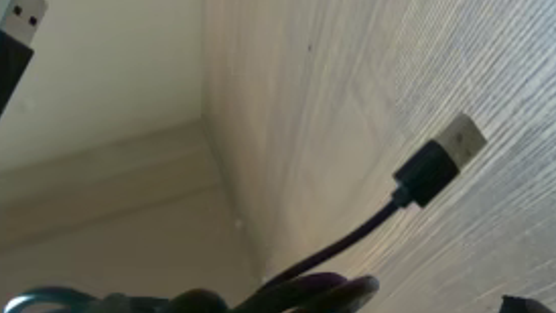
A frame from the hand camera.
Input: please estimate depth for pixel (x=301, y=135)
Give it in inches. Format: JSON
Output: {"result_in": 21.9}
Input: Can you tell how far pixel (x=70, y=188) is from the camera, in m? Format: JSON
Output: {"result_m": 0.995}
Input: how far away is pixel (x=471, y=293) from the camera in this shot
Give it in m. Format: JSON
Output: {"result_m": 0.346}
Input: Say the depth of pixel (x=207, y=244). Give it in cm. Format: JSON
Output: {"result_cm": 98.2}
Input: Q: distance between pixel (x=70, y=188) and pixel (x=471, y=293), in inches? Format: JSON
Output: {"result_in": 30.1}
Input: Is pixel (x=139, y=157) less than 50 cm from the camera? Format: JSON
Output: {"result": false}
